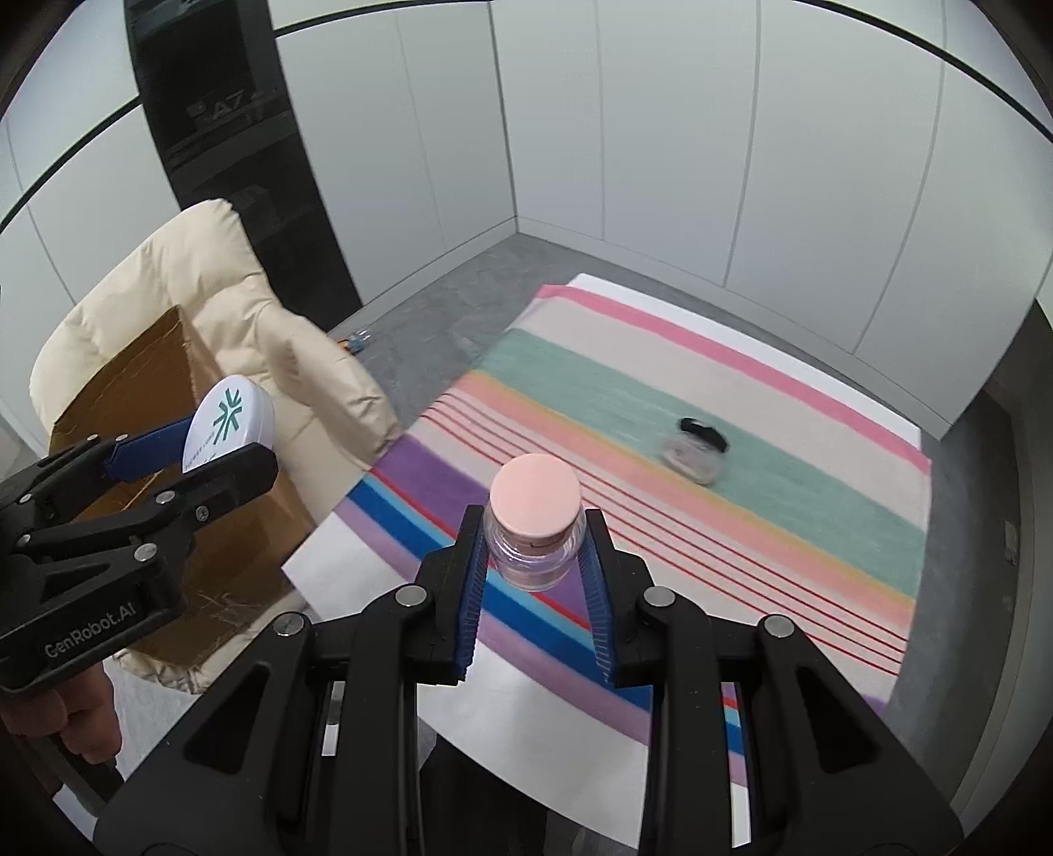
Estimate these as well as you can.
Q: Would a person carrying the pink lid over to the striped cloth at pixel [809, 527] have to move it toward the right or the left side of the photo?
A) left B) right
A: B
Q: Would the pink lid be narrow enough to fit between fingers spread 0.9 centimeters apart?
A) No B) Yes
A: A
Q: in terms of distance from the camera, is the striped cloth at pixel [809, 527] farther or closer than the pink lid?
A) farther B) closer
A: A
